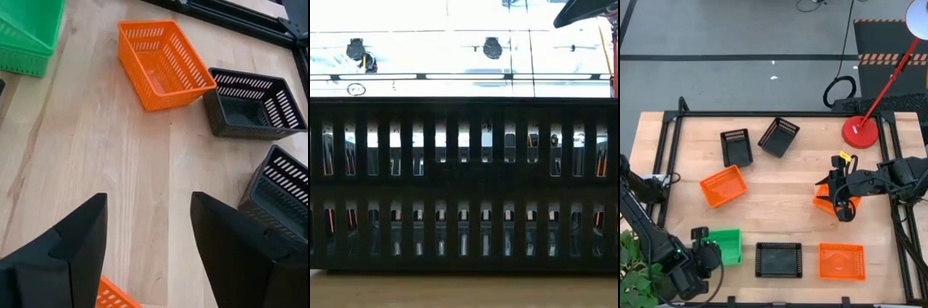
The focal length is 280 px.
Along the tool's pointing axis, how far past the tip is the corner shows at (116, 294) (centimetres)? Return JSON.
Answer: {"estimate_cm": 10.1}
Could you tell me how far to the left or right the corner shows at (116, 294) is from the fingers (centimetres)? Return JSON. Count right as positive.
Answer: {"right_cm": -1.5}
To aim straight at the corner shows at (116, 294), how far up or down in the tool frame should the gripper travel (centimetres)? Return JSON. Count up as positive.
Answer: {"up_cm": -15.6}
